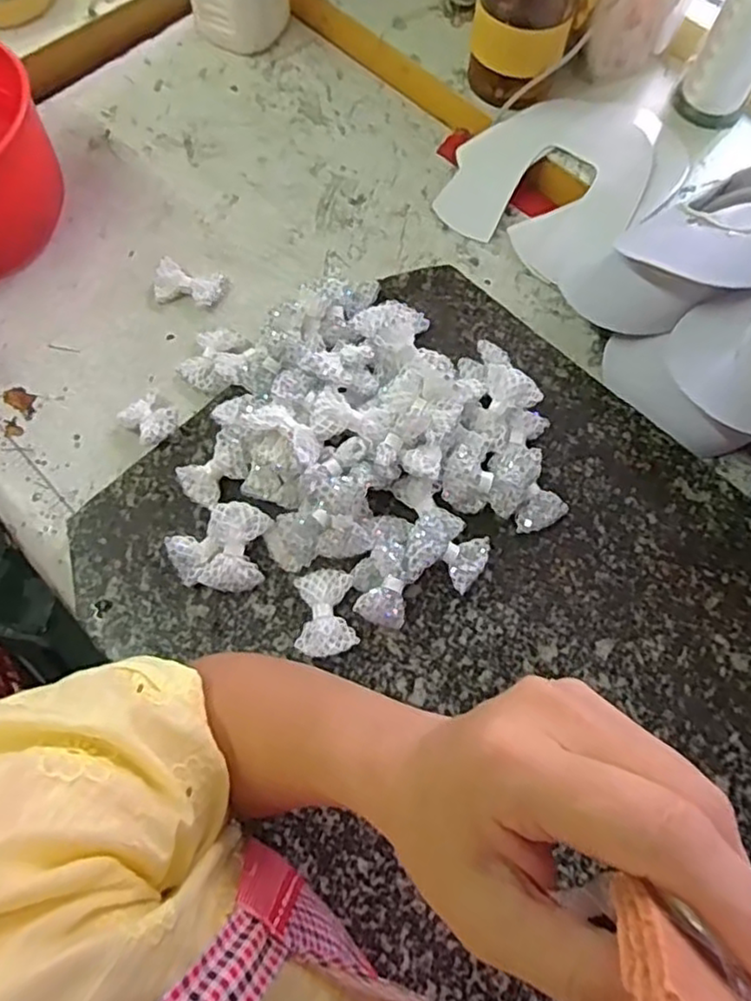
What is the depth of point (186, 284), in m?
0.533
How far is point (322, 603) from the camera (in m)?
0.420
